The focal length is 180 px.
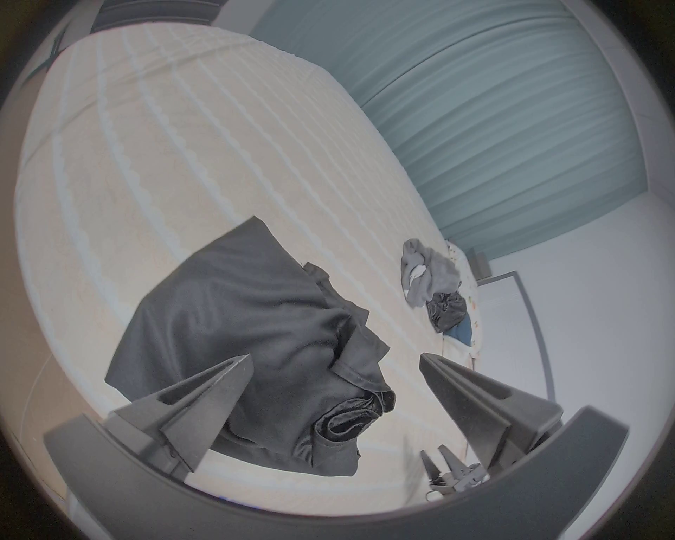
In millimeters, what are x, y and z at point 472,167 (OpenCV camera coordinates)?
(998, -760, 1032)

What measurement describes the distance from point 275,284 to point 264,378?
93 millimetres

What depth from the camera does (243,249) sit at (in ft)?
0.575

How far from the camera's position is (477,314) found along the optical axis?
0.788m

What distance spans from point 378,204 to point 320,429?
1.693 feet

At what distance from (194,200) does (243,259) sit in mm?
92

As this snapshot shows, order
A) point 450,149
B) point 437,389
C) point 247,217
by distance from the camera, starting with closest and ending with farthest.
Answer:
1. point 437,389
2. point 247,217
3. point 450,149

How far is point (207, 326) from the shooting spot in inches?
5.15

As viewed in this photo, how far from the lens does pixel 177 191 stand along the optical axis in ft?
0.487

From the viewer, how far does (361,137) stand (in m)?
0.640

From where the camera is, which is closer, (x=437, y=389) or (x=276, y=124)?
(x=437, y=389)

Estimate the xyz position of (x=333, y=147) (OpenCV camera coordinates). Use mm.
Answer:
(-9, -328, 427)

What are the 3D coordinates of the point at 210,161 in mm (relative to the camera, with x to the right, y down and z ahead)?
(-164, -141, 184)

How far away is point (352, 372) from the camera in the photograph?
18.7 cm

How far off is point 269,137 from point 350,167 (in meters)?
0.247

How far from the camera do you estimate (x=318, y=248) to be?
27.8 cm

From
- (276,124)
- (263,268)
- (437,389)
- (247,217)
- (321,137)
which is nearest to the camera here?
(437,389)

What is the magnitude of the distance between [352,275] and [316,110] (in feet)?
1.725

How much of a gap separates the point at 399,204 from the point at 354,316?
54.5 cm

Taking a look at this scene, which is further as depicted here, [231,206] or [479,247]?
[479,247]

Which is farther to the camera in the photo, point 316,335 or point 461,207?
point 461,207

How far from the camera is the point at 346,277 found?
0.988 ft

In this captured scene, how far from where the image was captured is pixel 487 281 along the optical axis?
119.2 centimetres
